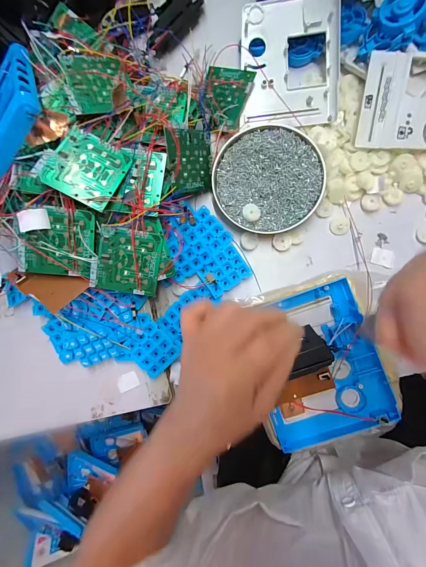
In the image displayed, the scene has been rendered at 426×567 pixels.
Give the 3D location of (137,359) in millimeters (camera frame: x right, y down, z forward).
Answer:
(-94, 94, 324)

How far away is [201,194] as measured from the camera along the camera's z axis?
359 millimetres

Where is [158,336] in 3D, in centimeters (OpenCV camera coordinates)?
(-6.8, 6.7, 33.0)

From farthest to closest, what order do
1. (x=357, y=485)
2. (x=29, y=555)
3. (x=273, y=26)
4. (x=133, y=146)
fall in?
(x=29, y=555), (x=273, y=26), (x=133, y=146), (x=357, y=485)

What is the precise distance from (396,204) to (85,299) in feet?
1.31

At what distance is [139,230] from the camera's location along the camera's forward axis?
289 mm

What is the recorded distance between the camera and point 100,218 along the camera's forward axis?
0.29 m

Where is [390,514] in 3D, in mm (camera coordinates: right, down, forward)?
(135, 175, 199)

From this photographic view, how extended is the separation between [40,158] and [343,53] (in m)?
0.39

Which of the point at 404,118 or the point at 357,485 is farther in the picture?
the point at 404,118

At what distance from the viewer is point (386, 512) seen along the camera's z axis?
0.656 feet

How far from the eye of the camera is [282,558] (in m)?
0.22

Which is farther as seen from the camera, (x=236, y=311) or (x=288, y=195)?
(x=288, y=195)

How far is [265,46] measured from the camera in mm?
327

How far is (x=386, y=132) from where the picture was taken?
0.31 metres

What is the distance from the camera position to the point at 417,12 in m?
0.30

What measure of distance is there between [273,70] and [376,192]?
20.0cm

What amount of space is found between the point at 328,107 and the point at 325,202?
11.7 cm

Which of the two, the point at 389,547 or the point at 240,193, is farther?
the point at 240,193

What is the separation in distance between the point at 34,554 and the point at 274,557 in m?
0.80

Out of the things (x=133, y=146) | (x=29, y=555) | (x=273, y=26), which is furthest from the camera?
(x=29, y=555)

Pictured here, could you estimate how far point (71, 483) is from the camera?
2.112 ft

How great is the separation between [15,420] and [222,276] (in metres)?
0.43
